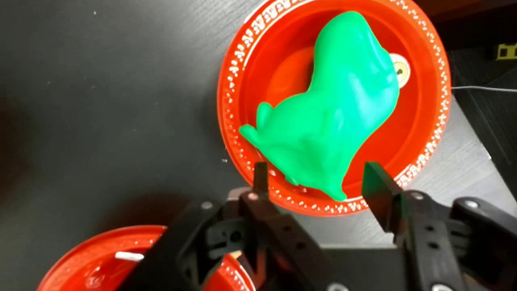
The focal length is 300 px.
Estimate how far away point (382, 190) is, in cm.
14.1
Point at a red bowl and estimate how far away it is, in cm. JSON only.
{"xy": [278, 82], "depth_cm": 25.2}
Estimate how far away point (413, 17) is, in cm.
22.4
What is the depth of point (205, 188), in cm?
26.8
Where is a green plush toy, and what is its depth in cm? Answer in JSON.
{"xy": [339, 105], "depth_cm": 19.3}
